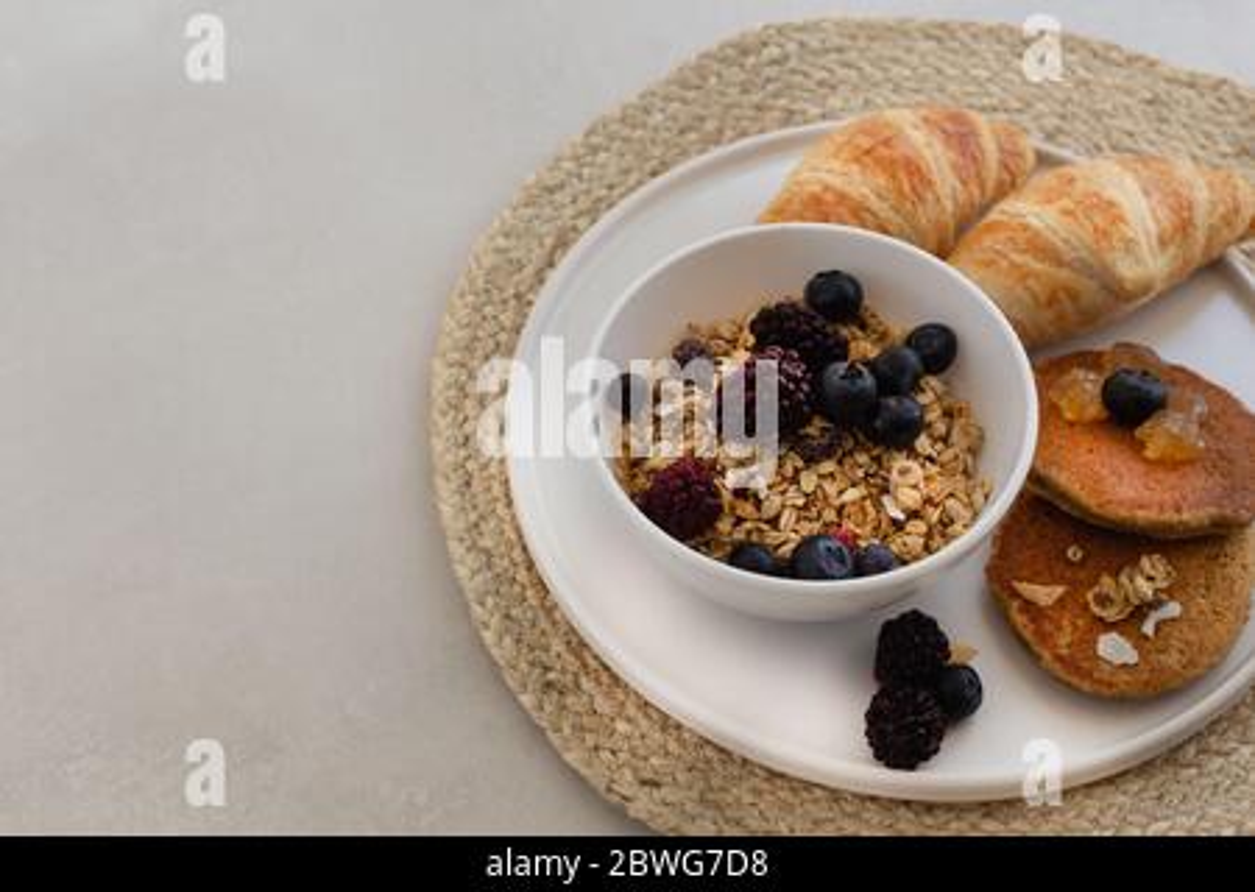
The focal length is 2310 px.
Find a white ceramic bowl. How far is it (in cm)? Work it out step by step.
Pixel: (891, 296)
Opposite edges: (628, 291), (1019, 480)
Size in pixels = √((1019 − 628)² + (480 − 291)²) = 434 px
True size ≈ 12.3 cm
Distance from the camera = focal length × true size / size in pixels = 2310 × 12.3 / 434 = 65.5 cm
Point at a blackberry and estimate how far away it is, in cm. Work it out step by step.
Pixel: (799, 333)
Opposite edges: (754, 316), (846, 355)
Size in pixels = √((846 − 754)² + (355 − 316)²) = 100 px
True size ≈ 2.8 cm
Distance from the camera = focal length × true size / size in pixels = 2310 × 2.8 / 100 = 64.7 cm
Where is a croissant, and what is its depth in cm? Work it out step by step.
Pixel: (907, 174)
Opposite edges: (759, 216), (1033, 154)
Size in pixels = √((1033 − 759)² + (216 − 154)²) = 281 px
True size ≈ 8.3 cm
Distance from the camera = focal length × true size / size in pixels = 2310 × 8.3 / 281 = 68.2 cm
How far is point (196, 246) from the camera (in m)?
0.76
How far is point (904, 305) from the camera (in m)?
0.66
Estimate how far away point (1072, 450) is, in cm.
64.4
